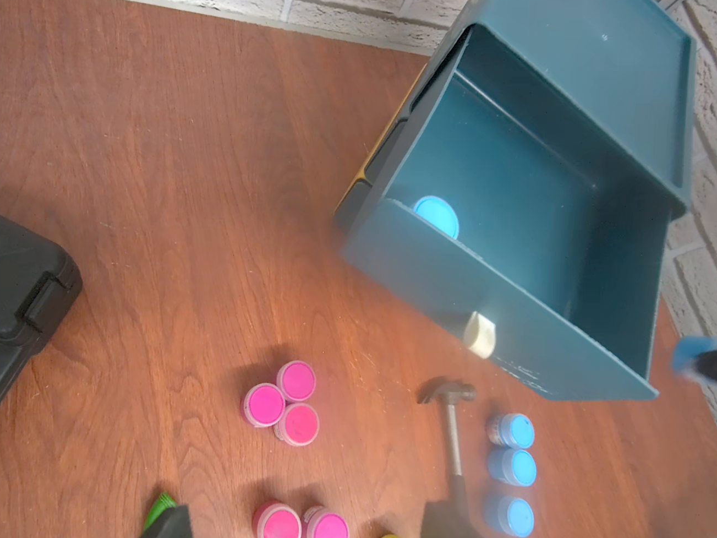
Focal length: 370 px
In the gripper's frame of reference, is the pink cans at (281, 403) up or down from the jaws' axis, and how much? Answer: The gripper should go 0.123 metres down.
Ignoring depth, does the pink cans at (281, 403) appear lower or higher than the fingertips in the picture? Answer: The pink cans at (281, 403) is higher in the picture.
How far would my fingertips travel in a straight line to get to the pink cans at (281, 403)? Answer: 0.221 metres away.
